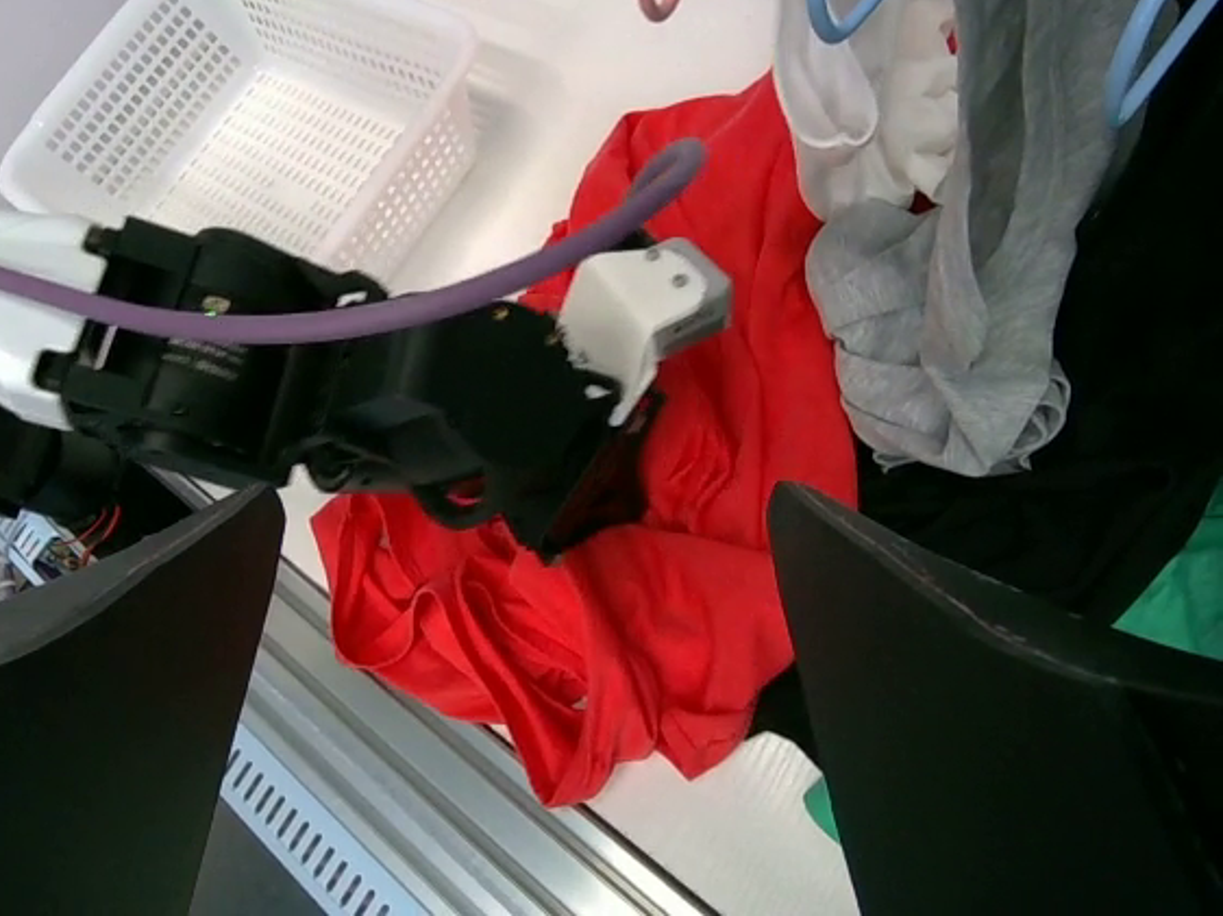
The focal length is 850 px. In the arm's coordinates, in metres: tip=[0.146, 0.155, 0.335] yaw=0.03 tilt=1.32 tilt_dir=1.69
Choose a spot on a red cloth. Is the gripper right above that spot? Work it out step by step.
Red cloth: at (640, 645)
Where the gripper would land: (730, 681)
Error right in the image ≈ -0.043 m
Error up in the image ≈ 0.019 m
Image right, in the arm's axes = (cos(yaw), sin(yaw)) = (cos(0.03), sin(0.03)) = (1.000, 0.030)
Image up, in the arm's axes = (-sin(yaw), cos(yaw)) = (-0.030, 1.000)
Move = error right × image right + error up × image up = -0.043 × (1.000, 0.030) + 0.019 × (-0.030, 1.000) = (-0.044, 0.018) m
Goal = tip + move = (0.146, 0.155) + (-0.044, 0.018) = (0.102, 0.173) m
Distance to move = √((-0.044)² + 0.018²) = 0.048 m
Lined up (within 0.02 m)? 0.048 ≥ 0.02, so no
